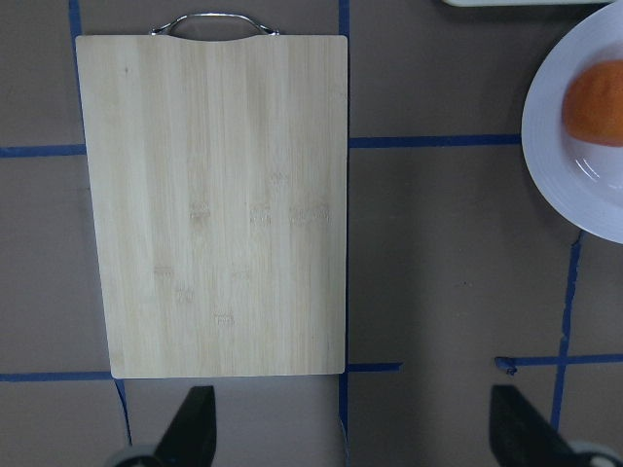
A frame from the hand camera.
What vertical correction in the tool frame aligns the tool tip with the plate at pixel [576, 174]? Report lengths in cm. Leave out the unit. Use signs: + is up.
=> 8.4
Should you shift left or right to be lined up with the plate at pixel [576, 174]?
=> right
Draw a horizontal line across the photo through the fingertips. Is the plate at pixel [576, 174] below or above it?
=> Above
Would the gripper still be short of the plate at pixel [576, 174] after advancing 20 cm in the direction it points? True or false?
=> True
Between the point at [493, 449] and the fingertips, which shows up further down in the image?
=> The point at [493, 449]
